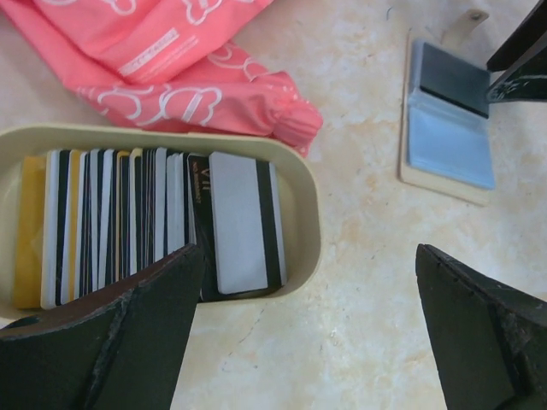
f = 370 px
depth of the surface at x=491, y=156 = 354 mm
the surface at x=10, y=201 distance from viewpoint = 220 mm
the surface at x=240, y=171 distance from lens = 240 mm
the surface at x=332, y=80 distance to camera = 315 mm
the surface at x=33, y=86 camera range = 245 mm
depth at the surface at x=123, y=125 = 226 mm
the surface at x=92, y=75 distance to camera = 224 mm
